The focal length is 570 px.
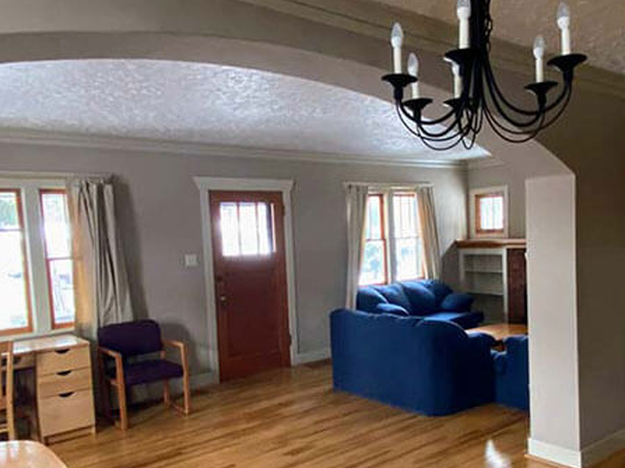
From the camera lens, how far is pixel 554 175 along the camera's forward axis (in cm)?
335

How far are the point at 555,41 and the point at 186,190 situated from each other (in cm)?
384

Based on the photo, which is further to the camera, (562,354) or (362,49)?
(562,354)

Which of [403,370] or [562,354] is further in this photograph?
[403,370]

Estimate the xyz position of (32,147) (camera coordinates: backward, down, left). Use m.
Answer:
(-4.91, -0.69, 2.27)

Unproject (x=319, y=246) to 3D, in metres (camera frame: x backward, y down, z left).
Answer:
(-6.68, 0.16, -0.10)

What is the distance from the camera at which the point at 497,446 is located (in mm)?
3714

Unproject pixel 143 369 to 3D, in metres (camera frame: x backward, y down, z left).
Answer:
(-4.82, 1.15, 1.40)

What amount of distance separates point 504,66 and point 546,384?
194 cm

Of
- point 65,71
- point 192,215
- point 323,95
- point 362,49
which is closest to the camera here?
point 362,49

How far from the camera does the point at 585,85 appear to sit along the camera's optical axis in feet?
10.8

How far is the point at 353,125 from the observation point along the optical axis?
489cm

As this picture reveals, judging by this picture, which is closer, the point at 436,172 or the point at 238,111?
the point at 238,111

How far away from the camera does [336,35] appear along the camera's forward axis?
2.21 meters

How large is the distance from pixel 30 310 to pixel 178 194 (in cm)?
166

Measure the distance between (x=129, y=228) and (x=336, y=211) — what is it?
2.43m

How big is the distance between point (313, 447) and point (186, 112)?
254 centimetres

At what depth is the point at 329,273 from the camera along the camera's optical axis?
6.77 m

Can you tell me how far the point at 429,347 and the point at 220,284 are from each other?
2.48 m

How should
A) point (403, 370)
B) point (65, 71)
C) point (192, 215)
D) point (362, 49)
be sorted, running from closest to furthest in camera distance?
point (362, 49)
point (65, 71)
point (403, 370)
point (192, 215)

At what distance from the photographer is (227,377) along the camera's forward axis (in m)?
5.96

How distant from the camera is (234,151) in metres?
5.95

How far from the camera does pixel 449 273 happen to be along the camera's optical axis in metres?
7.85
